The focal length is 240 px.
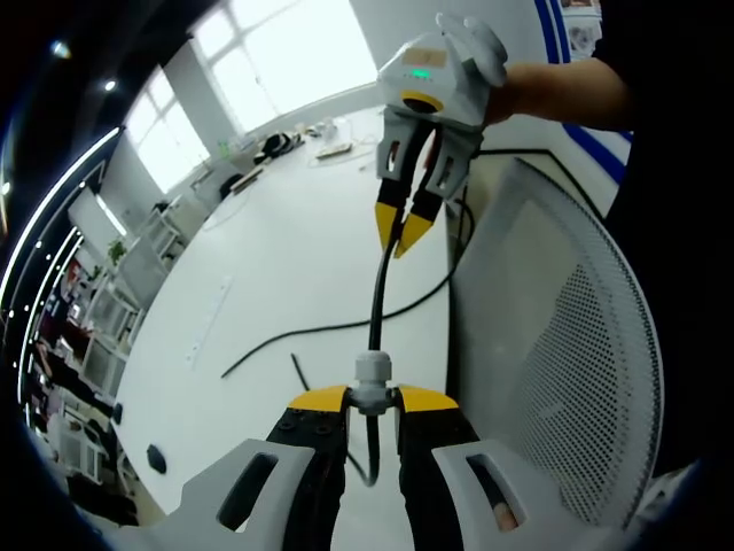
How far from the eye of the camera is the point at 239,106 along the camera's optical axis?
69.67 inches

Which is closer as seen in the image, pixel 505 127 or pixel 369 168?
pixel 369 168

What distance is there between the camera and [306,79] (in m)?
1.620

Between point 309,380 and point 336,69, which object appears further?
point 336,69

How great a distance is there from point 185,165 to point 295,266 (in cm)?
325.3

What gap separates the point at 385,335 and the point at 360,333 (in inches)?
1.72

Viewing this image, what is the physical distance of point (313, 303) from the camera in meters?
0.464

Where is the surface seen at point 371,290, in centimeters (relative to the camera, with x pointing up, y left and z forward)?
(-2.5, 0.1, 44.1)

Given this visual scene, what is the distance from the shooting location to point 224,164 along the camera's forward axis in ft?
4.323

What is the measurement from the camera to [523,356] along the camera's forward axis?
202mm

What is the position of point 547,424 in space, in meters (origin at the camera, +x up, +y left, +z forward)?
(-0.117, -0.140, 0.128)

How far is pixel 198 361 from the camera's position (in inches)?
18.13

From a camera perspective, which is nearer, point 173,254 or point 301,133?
point 301,133

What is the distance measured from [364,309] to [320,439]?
1.170 ft

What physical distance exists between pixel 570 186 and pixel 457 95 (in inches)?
88.12

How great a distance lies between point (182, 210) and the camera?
2.357m

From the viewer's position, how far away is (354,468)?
254 mm
